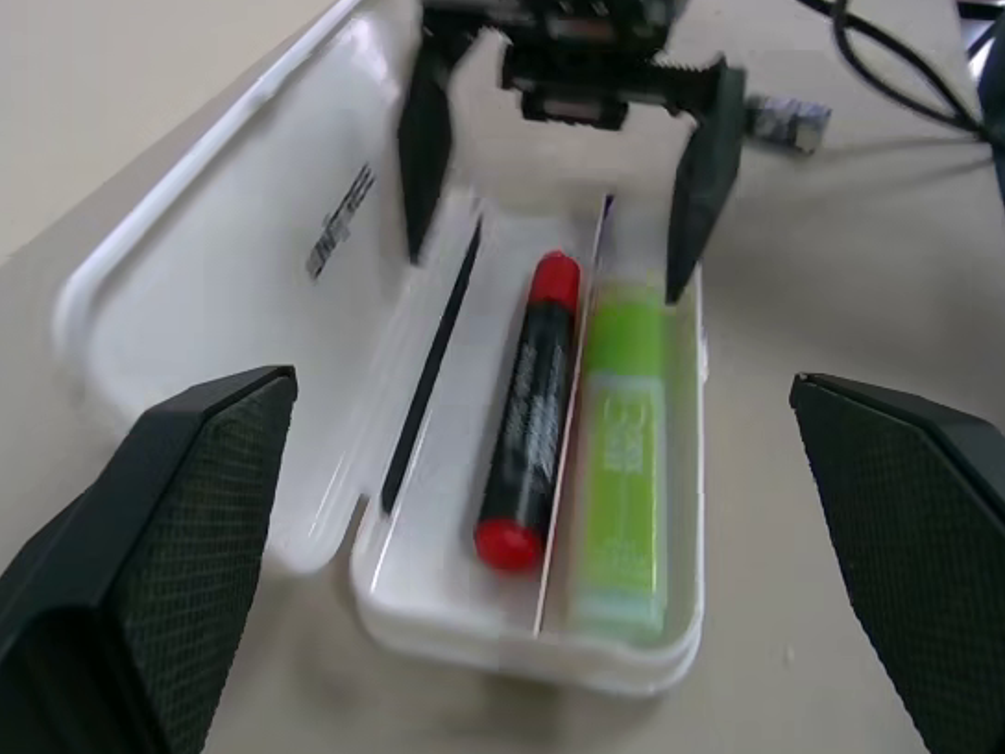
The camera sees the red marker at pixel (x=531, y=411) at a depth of 22 centimeters.
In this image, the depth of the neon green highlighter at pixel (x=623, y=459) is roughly 21 centimeters.
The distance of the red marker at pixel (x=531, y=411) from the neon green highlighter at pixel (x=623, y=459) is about 3 centimeters.
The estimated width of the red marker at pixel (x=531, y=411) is 2 centimeters.
